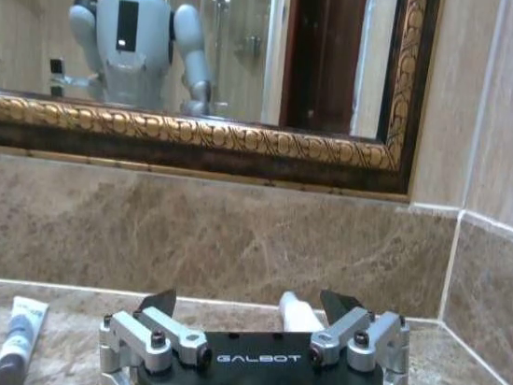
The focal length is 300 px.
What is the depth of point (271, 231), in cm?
39.8
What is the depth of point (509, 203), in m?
0.358
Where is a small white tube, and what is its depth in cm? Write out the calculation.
Location: (299, 319)
Edge pixels: (282, 315), (312, 309)
Size in the image = √((312 − 282)² + (315 − 309)²) = 31 px
Real size ≈ 3.7 cm
Depth = focal length × real size / size in the image = 300 × 3.7 / 31 = 35.8 cm
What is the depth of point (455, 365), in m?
0.353
